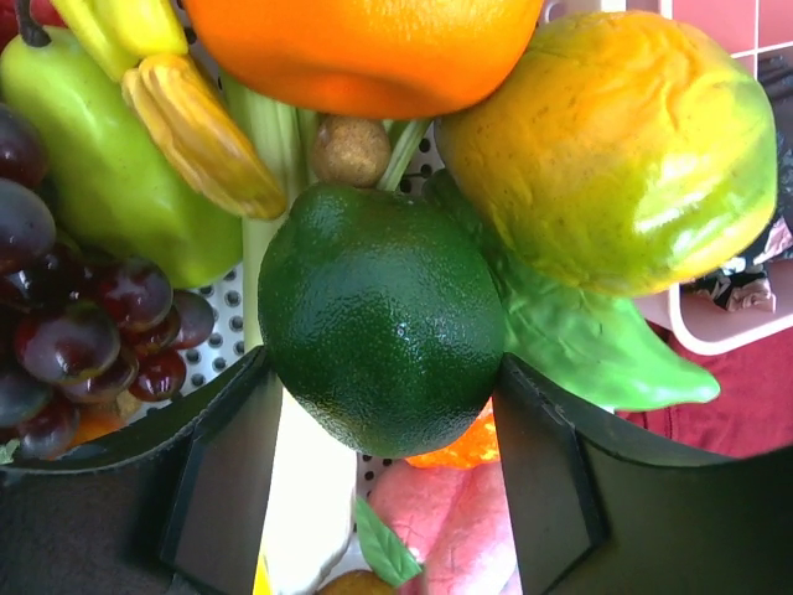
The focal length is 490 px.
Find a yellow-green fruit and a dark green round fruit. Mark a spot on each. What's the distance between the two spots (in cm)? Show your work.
Yellow-green fruit: pixel (617, 161), depth ≈ 9.2 cm
Dark green round fruit: pixel (381, 316), depth ≈ 10.8 cm
Difference in the image plane ≈ 5.5 cm
Depth difference = 10.8 − 9.2 = 1.6 cm
Distance = √(difference in the image plane² + depth difference²) = √(5.5² + 1.6²) = 5.7 cm
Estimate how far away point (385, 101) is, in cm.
11.0
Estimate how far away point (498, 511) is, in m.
0.21
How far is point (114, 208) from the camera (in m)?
0.13
